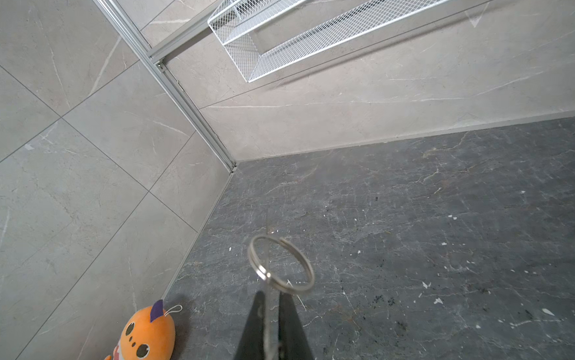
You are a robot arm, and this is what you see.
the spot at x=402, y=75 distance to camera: 49.8 centimeters
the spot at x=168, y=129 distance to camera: 70.5 centimeters
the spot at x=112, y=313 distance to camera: 54.9 centimeters
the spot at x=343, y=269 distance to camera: 43.2 centimeters
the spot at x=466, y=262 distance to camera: 36.2 centimeters
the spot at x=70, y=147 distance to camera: 49.5 centimeters
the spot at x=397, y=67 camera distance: 48.8 centimeters
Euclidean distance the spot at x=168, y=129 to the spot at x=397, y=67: 67.1 centimeters
